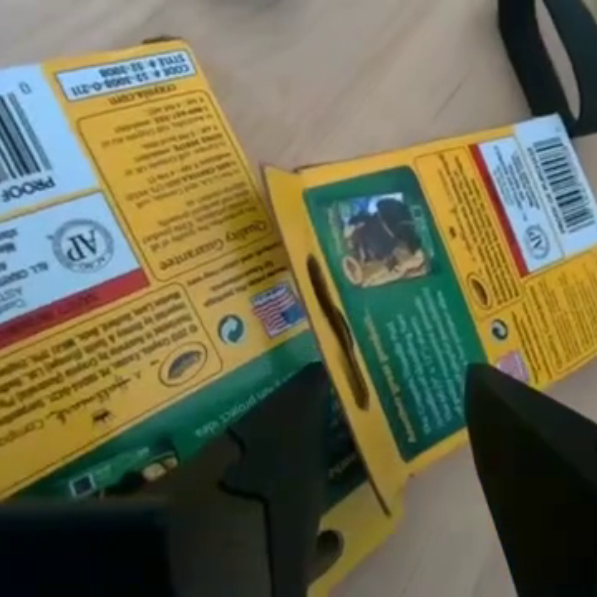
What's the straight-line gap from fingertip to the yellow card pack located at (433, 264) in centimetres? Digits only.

3.3

